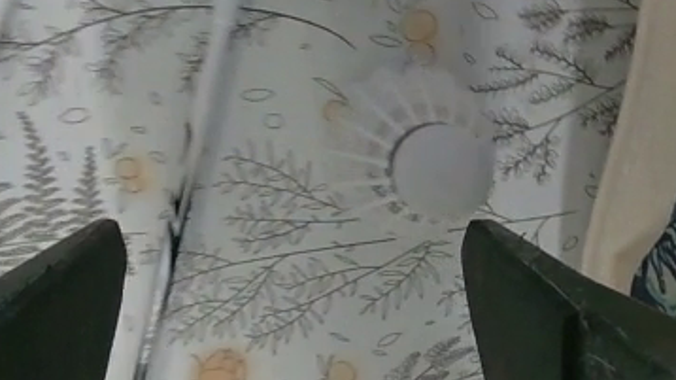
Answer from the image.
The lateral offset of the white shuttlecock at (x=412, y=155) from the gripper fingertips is 34 millimeters right.
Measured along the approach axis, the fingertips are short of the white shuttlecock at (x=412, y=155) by 48 millimeters.
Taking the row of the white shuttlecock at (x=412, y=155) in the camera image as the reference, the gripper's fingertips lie below it.
